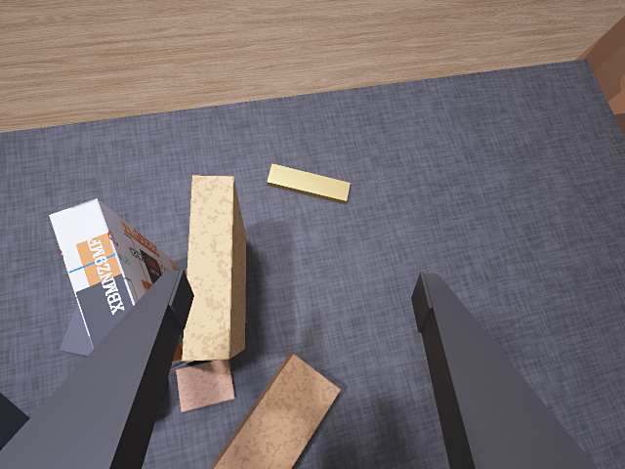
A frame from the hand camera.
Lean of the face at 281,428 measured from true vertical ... 90 degrees
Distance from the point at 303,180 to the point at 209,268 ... 21.4 centimetres
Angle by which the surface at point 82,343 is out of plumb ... 90 degrees
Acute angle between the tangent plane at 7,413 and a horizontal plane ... 90 degrees
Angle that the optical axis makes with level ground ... 73 degrees
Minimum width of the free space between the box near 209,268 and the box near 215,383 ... 0.7 centimetres
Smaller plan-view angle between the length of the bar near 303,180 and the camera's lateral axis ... 12 degrees
